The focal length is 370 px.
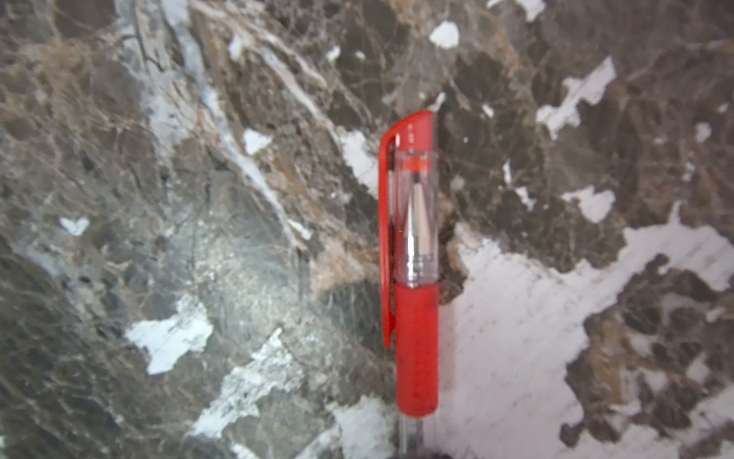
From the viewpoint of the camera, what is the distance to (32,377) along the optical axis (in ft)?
0.37

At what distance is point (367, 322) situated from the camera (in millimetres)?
94

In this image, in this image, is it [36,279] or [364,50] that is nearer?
[364,50]

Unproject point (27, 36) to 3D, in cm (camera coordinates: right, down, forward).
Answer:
(-8.2, -4.4, 10.2)

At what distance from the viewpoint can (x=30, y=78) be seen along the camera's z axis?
0.337ft

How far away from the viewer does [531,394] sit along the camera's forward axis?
8.9cm

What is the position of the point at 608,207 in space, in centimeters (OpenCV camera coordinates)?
(5.9, -0.5, 8.2)

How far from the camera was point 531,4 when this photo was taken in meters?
0.08

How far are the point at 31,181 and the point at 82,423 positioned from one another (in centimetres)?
6.2

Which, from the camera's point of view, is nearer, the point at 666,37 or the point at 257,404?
the point at 666,37

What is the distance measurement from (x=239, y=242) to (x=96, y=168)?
40 millimetres

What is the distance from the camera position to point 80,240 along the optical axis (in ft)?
0.34

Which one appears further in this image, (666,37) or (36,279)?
(36,279)

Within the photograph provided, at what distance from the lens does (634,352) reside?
8.4 centimetres

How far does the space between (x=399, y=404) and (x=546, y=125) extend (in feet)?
0.24

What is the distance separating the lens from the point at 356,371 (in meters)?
0.10

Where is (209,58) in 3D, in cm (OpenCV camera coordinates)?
(-3.7, -3.8, 9.5)

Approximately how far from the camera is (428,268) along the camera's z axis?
0.08 m

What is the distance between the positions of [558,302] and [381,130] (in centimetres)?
5.9

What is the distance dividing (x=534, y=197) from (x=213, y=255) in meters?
0.08

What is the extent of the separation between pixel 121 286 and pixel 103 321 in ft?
0.04
